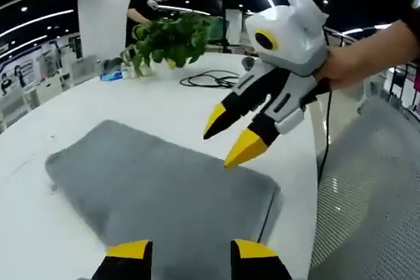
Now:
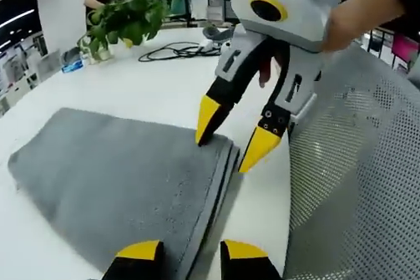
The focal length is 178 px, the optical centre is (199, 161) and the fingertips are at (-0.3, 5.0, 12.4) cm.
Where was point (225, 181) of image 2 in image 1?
[267, 219]
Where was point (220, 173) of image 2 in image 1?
[265, 211]
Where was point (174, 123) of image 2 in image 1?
[213, 153]
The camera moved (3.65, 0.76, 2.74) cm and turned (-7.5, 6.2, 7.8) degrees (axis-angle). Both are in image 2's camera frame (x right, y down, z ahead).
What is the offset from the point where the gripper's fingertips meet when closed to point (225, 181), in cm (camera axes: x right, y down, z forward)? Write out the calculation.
Same point in image 1: (267, 219)
Lens distortion: too large to triangulate
Depth by eye ≈ 16.7 cm
Right of the camera = (x - centre x) × depth / focal length = (225 - 199) × 16.7 / 178 = 2.4 cm
Down from the camera = (y - centre y) × depth / focal length = (181 - 161) × 16.7 / 178 = 1.9 cm
Offset = (right, down, depth) - fingertips = (2.4, 1.9, 16.7) - (-0.3, 5.0, 12.4) = (2.7, -3.1, 4.3) cm
Would closing now pinch that exact spot? no
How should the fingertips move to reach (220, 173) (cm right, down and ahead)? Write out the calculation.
Same point in image 1: (265, 211)
Lens distortion: too large to triangulate
Depth by eye ≈ 16.4 cm
Right of the camera = (x - centre x) × depth / focal length = (220 - 199) × 16.4 / 178 = 1.9 cm
Down from the camera = (y - centre y) × depth / focal length = (173 - 161) × 16.4 / 178 = 1.1 cm
Offset = (right, down, depth) - fingertips = (1.9, 1.1, 16.4) - (-0.3, 5.0, 12.4) = (2.2, -3.9, 4.0) cm
Would closing now pinch that exact spot? no
